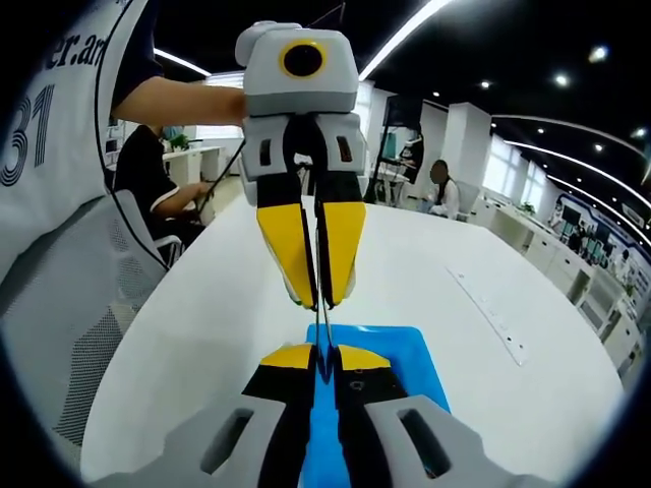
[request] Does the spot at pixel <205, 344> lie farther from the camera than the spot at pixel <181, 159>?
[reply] no
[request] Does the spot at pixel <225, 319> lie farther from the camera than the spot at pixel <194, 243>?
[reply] no
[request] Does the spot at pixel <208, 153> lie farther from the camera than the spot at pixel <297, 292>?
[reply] yes
